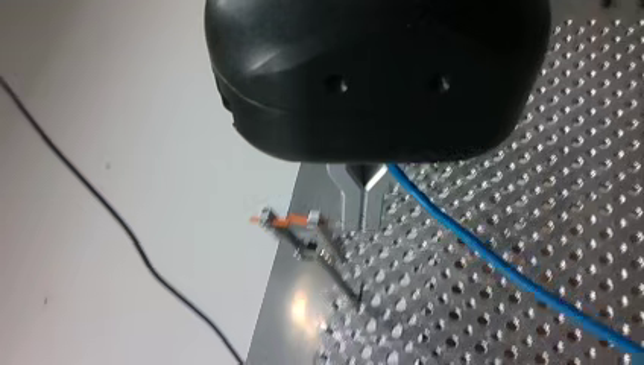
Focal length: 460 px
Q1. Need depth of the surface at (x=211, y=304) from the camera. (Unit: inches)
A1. 16.2 inches

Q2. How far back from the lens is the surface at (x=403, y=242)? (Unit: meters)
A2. 0.374 meters

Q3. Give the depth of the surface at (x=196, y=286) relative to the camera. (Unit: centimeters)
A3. 42.4 centimeters

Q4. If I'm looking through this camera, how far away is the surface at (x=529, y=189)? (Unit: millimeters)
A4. 372 millimeters

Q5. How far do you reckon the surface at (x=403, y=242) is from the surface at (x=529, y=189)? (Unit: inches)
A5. 4.3 inches

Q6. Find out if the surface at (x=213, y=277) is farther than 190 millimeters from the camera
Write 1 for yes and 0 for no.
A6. 1

